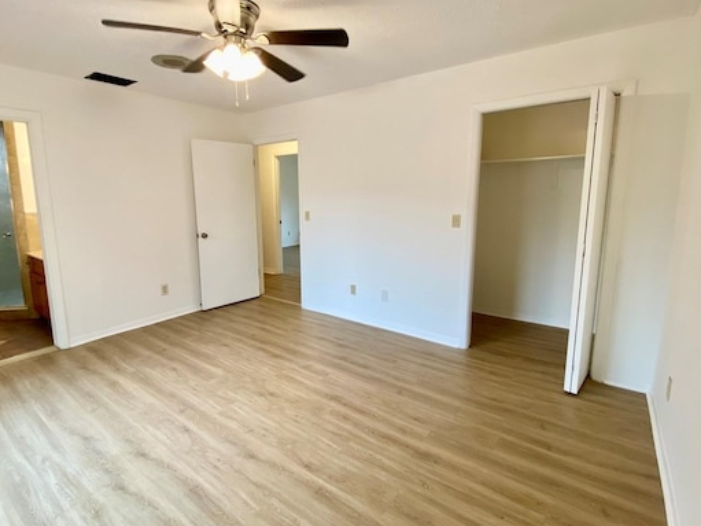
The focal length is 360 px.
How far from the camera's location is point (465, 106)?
3001 mm

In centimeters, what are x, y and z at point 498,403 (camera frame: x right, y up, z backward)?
(97, -92, -253)

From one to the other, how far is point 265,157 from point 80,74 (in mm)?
3125

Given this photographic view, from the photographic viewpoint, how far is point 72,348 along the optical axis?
3.18 metres

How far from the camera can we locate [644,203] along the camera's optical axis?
8.28 feet

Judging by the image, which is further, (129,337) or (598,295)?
(129,337)

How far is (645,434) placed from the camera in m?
2.25

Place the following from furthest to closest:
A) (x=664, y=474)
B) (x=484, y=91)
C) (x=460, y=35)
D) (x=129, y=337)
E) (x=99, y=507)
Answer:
(x=129, y=337)
(x=484, y=91)
(x=460, y=35)
(x=664, y=474)
(x=99, y=507)

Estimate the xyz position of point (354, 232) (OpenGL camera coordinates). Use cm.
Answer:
(2, 33, -383)

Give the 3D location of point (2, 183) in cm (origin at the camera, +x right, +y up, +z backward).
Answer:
(-387, 89, -371)

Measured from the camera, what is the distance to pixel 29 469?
1811 millimetres

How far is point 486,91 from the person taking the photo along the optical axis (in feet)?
9.50

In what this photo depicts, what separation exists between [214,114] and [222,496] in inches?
155

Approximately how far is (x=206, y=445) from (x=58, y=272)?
2.29m

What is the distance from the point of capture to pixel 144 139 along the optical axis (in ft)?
11.6

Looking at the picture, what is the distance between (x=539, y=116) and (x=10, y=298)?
6144mm

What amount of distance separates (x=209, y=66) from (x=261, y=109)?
2602 millimetres

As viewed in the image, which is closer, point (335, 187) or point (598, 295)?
point (598, 295)

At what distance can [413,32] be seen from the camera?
2.30 meters

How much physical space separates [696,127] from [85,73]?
422 cm

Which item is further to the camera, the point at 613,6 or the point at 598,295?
the point at 598,295

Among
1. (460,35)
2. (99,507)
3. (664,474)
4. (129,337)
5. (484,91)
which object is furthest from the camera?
(129,337)

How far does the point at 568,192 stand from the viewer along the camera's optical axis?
144 inches
